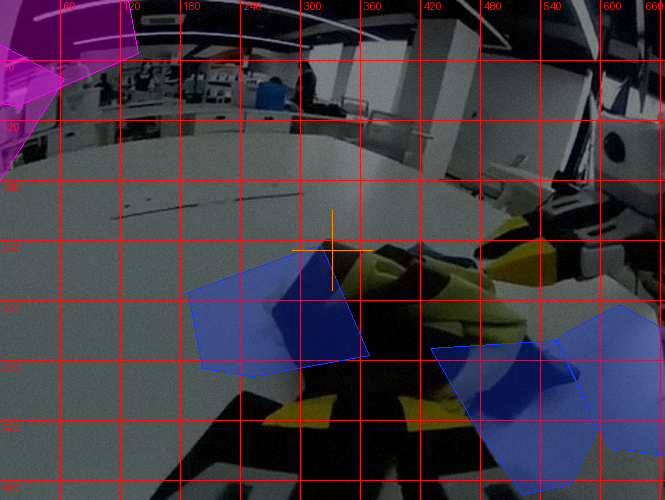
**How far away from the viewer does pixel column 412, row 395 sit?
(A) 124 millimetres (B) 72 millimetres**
A

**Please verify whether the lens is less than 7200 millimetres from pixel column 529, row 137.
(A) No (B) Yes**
B

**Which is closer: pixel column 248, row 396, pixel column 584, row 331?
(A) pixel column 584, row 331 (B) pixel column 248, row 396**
B

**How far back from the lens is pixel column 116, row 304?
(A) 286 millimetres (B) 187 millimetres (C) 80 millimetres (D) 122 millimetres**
B

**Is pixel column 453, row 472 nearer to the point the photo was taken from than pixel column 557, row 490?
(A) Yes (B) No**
A

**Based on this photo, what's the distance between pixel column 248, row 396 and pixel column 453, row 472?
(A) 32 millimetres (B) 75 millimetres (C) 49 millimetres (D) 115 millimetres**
D

